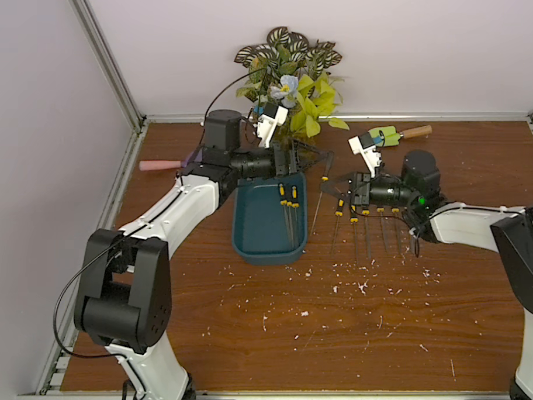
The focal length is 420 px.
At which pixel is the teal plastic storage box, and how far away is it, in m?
(266, 233), 0.998 m
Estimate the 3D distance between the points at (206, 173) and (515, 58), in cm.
87.5
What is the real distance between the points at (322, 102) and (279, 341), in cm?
52.2
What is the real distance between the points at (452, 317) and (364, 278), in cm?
19.5
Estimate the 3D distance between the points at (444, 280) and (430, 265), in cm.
4.3
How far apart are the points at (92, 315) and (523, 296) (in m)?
0.53
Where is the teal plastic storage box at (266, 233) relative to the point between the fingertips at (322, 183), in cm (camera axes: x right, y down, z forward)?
-12.8, 12.6, 14.1
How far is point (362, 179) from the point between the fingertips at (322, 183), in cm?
8.3
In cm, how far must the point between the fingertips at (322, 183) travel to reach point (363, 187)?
9.6
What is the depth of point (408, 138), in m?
1.18
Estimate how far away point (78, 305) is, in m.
0.49
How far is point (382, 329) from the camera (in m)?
0.86
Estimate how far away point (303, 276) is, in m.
0.93
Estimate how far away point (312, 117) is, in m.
0.94
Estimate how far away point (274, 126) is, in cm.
80.7
